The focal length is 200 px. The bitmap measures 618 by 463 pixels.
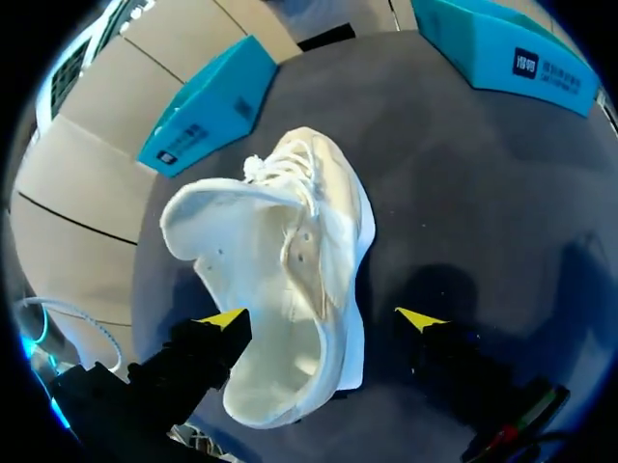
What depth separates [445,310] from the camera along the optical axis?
0.153 m

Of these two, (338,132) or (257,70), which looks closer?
(338,132)

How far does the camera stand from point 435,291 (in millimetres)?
163

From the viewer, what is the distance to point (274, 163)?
6.33 inches

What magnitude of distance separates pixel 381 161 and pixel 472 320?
196 mm

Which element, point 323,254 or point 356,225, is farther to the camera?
point 356,225

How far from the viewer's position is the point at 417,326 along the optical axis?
0.080m

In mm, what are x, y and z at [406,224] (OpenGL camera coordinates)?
(83, 13, -190)

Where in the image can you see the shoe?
(291, 260)

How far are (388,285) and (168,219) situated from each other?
0.181 metres

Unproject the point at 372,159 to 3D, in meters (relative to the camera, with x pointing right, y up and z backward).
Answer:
(0.059, 0.092, -0.223)

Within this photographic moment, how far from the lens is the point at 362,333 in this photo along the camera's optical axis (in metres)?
0.173

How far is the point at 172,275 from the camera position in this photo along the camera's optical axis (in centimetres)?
34.5

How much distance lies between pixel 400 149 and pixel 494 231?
14.1cm

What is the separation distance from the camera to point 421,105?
0.704 feet

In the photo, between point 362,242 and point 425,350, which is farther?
point 362,242

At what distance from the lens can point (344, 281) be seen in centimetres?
13.7

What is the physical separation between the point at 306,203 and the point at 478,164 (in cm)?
20.0
